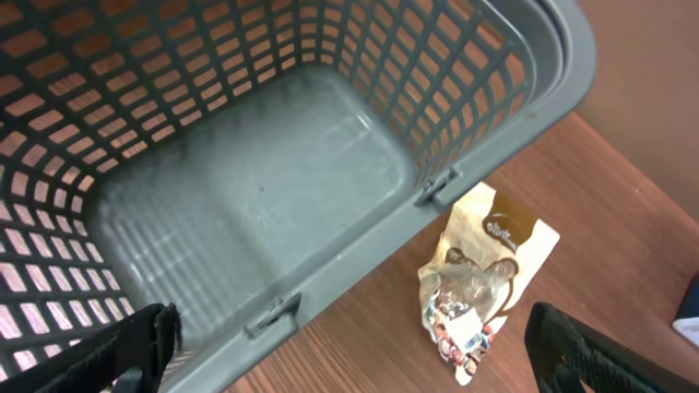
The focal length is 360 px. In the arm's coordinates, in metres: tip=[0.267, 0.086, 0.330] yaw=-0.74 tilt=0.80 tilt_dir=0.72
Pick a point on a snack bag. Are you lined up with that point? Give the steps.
Snack bag: at (498, 241)
Spot straight below the gripper: (315, 320)
Error right in the picture ≈ 0.219 m
Error up in the picture ≈ 0.092 m
Picture right, in the arm's axes = (cos(yaw), sin(yaw)) = (cos(-0.74), sin(-0.74)) = (0.738, -0.674)
Picture up, in the arm's axes = (-sin(yaw), cos(yaw)) = (0.674, 0.738)
Move = error right × picture right + error up × picture up = 0.219 × (0.738, -0.674) + 0.092 × (0.674, 0.738) = (0.224, -0.080) m
Target = tip + move = (0.267, 0.086) + (0.224, -0.080) = (0.491, 0.006) m
Distance to move = √(0.224² + (-0.080)²) = 0.238 m
Lined up (within 0.02 m)? 0.238 ≥ 0.02, so no
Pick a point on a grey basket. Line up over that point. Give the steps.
Grey basket: at (244, 189)
Spot straight below the gripper: (315, 320)
Error right in the picture ≈ -0.092 m
Error up in the picture ≈ 0.150 m
Picture right, in the arm's axes = (cos(yaw), sin(yaw)) = (cos(-0.74), sin(-0.74)) = (0.738, -0.674)
Picture up, in the arm's axes = (-sin(yaw), cos(yaw)) = (0.674, 0.738)
Move = error right × picture right + error up × picture up = -0.092 × (0.738, -0.674) + 0.150 × (0.674, 0.738) = (0.033, 0.173) m
Target = tip + move = (0.267, 0.086) + (0.033, 0.173) = (0.300, 0.259) m
Distance to move = √(0.033² + 0.173²) = 0.176 m
Lined up already (within 0.02 m)? 0.176 ≥ 0.02, so no
